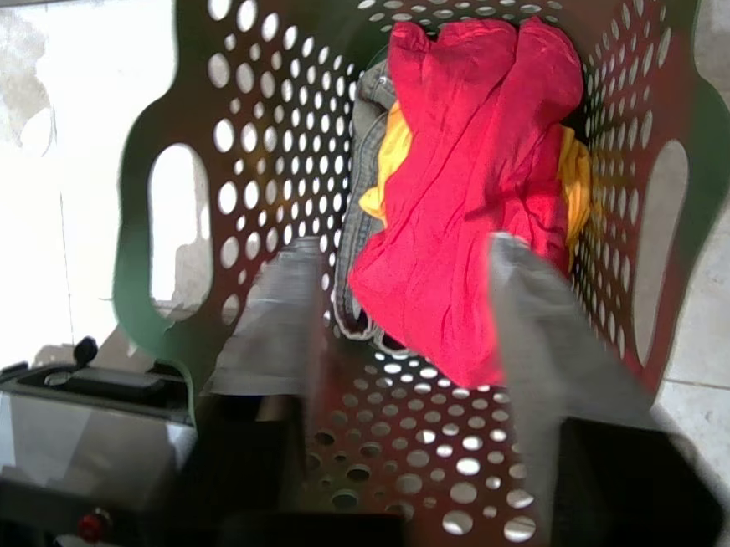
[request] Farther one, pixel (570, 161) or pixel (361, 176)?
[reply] pixel (361, 176)
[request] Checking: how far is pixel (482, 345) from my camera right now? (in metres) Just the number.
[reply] 0.425
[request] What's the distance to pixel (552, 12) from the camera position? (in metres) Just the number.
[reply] 0.448
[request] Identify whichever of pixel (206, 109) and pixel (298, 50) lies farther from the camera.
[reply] pixel (298, 50)
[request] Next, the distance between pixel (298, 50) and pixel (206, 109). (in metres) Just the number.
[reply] 0.135
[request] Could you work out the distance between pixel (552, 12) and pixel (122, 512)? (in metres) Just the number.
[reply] 0.570
